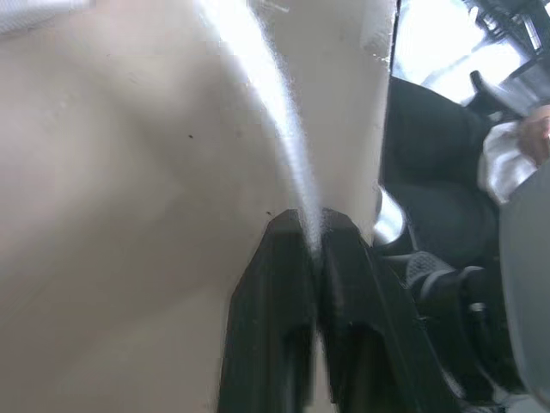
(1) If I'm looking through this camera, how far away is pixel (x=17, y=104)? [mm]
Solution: 97
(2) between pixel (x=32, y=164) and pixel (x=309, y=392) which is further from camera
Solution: pixel (x=32, y=164)
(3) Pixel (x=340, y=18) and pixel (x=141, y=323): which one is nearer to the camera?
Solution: pixel (x=141, y=323)
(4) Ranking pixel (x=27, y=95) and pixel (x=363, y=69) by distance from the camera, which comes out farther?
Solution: pixel (x=363, y=69)
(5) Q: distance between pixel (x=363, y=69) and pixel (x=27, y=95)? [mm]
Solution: 162
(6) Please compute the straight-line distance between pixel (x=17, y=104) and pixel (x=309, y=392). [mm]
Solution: 109
